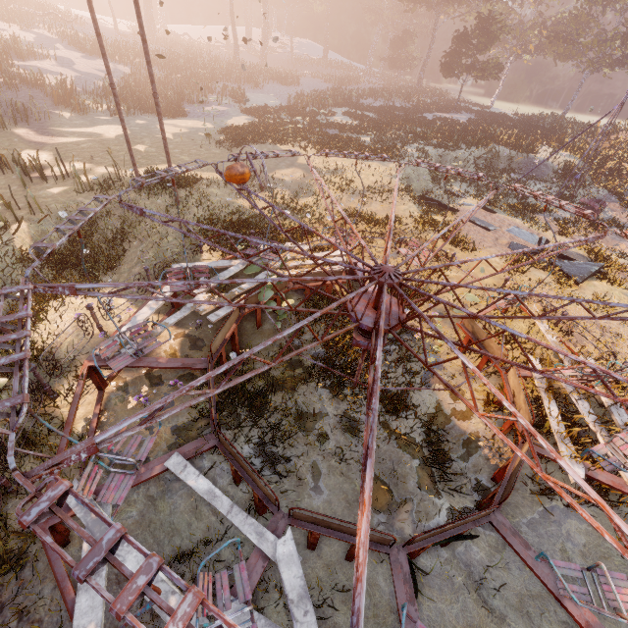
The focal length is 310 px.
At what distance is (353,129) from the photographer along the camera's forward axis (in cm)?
2616

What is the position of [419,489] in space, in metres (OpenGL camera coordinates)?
(1.99, -3.30, -5.92)

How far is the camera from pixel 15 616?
14.5 feet

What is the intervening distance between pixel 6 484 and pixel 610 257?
21.7 meters

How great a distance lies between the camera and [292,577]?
4.25 metres

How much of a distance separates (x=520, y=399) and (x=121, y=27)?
313ft

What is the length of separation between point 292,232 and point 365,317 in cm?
828

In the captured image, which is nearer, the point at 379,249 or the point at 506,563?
the point at 506,563

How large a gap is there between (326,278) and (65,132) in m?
22.8

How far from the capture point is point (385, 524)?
6.05 m

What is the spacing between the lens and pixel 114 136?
19281mm

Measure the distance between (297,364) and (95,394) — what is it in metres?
4.87

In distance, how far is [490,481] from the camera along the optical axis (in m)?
6.49

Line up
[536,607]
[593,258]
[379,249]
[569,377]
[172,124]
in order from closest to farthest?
[536,607]
[569,377]
[379,249]
[593,258]
[172,124]

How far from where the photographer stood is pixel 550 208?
18.3 meters

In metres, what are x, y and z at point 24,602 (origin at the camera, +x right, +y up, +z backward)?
(-4.21, -4.19, -4.55)

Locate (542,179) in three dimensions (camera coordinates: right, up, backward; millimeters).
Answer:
(16847, 9963, -23188)

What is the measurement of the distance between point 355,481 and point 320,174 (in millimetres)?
16755

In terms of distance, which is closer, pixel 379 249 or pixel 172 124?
pixel 379 249

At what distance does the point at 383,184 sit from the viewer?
17.0 meters

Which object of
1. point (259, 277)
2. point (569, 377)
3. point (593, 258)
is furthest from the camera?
point (593, 258)

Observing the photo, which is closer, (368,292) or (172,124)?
(368,292)

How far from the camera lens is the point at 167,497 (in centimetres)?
576
